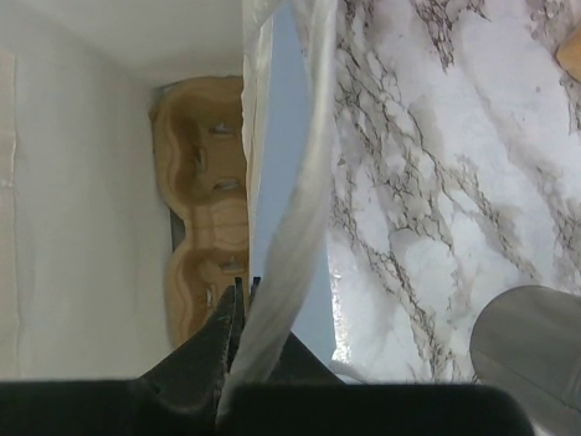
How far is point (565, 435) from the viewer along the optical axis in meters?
0.296

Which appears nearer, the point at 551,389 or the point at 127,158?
the point at 551,389

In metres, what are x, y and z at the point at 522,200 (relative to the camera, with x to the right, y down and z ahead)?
(0.199, -0.015, 0.427)

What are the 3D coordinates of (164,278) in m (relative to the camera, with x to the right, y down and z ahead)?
(-0.098, 0.047, 0.374)

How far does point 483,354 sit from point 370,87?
24.2cm

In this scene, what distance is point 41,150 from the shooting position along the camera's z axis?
0.854ft

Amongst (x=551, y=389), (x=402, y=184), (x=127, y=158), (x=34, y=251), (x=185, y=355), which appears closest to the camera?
(x=185, y=355)

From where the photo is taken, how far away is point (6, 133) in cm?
23.7

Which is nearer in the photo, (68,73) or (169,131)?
(68,73)

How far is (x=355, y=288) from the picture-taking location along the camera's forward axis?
419 mm

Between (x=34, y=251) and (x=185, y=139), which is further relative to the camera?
(x=185, y=139)

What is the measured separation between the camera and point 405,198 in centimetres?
42.2

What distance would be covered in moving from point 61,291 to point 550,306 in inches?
13.40

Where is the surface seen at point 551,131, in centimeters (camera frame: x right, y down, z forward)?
(22.5, -7.5, 42.9)

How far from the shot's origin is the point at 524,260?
0.427 meters

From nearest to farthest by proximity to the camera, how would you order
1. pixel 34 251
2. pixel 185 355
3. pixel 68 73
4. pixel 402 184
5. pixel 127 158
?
pixel 185 355
pixel 34 251
pixel 68 73
pixel 127 158
pixel 402 184

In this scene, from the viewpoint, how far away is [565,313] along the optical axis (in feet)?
1.138

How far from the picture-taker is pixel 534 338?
344 millimetres

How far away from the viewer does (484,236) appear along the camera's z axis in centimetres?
42.5

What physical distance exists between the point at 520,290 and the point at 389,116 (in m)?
0.186

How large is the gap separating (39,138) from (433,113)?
0.310 m
